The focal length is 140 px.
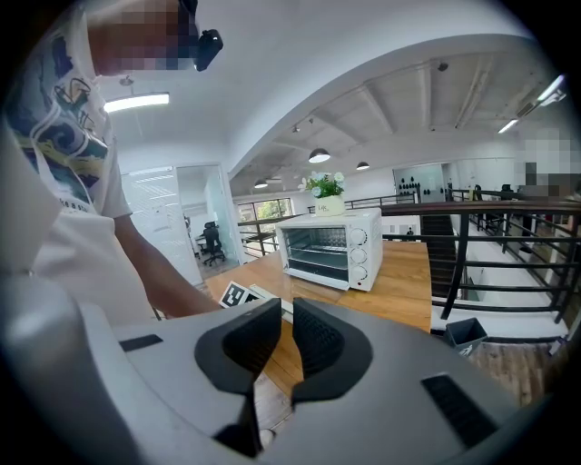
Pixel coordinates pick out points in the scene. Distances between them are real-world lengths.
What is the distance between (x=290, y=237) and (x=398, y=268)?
0.546m

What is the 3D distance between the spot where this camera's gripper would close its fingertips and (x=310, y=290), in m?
0.484

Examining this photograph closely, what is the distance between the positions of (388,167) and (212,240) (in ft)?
22.200

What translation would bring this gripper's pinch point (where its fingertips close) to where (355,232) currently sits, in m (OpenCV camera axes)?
(0.204, -0.047, 0.289)

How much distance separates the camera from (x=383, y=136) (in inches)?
157.93

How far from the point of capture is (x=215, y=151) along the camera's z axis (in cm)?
260.7

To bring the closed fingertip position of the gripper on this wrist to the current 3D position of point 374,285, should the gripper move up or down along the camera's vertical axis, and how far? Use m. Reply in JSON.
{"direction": "down", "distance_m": 0.166}

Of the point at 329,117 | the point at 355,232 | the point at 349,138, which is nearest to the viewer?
the point at 355,232

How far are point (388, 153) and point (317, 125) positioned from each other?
3079 millimetres

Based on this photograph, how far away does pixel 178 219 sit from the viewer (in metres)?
2.202

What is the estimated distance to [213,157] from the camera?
8.522ft

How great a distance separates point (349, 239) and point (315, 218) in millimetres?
185

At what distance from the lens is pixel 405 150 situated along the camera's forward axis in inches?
147.83

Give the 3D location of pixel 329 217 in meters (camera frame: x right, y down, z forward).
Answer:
(0.151, -0.048, 0.516)

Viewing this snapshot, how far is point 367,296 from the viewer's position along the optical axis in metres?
0.423

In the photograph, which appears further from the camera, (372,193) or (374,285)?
(372,193)

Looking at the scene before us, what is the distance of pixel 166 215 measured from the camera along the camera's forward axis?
6.683 feet

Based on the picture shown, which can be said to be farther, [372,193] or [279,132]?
[372,193]

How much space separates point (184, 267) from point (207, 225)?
57.17 inches

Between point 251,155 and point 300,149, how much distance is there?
3085 millimetres

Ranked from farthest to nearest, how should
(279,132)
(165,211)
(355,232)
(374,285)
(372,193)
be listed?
1. (372,193)
2. (165,211)
3. (279,132)
4. (374,285)
5. (355,232)

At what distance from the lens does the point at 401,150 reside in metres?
3.843

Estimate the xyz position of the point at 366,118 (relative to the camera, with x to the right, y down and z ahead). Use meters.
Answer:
(2.324, -3.444, 3.203)

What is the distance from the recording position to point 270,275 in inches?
28.70

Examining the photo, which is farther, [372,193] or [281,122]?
[372,193]

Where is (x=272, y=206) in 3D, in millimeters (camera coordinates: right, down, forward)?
(-782, -1005, 5779)

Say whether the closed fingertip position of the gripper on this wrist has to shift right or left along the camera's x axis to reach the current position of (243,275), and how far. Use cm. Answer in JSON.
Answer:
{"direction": "left", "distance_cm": 27.9}
